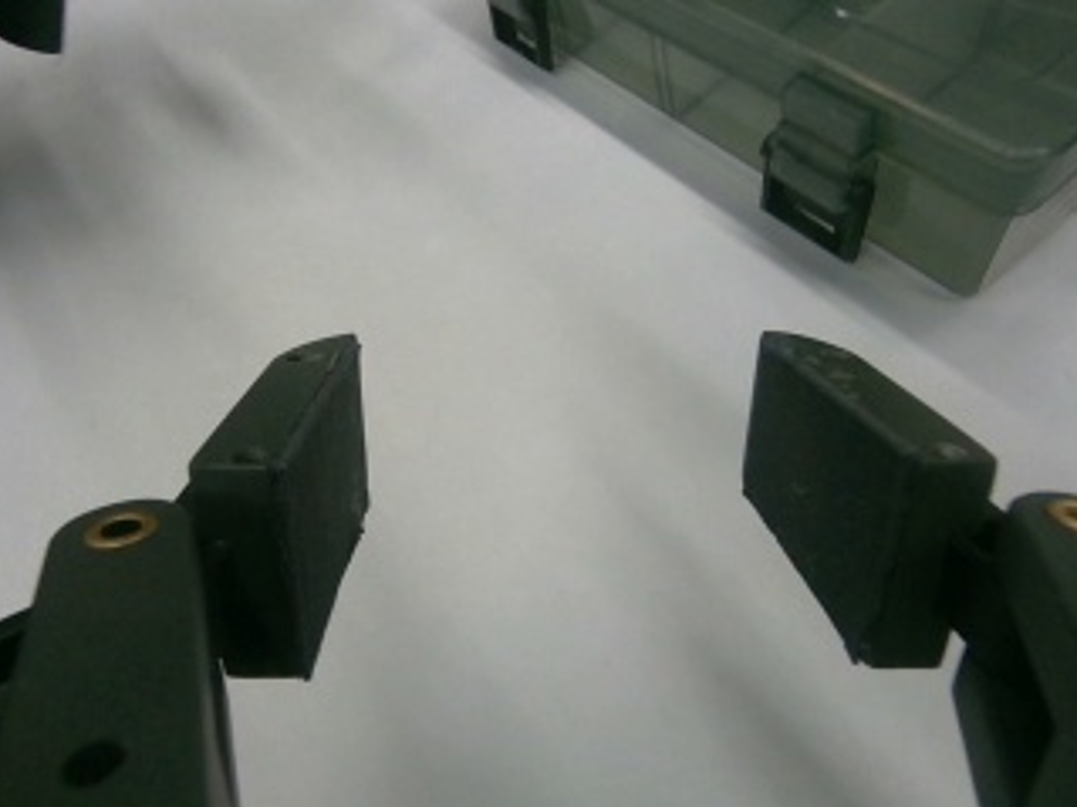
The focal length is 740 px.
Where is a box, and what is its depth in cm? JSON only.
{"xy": [936, 119], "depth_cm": 13.7}
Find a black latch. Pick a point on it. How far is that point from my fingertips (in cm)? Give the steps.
Where the fingertips would meet: at (563, 447), depth ≈ 11.2 cm
Black latch: at (818, 194), depth ≈ 16.5 cm
Forward = object depth - fingertip depth = 16.5 - 11.2 = 5.3 cm
Right of the fingertips ≈ 6.2 cm
Down from the fingertips ≈ -5.4 cm
Straight-line distance = sqrt(forward^2 + right^2 + down^2) = sqrt(5.3^2 + 6.2^2 + (-5.4)^2) = 9.8 cm
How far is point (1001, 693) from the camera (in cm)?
6.6
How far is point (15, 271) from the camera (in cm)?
27.6
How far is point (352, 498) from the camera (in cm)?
9.8
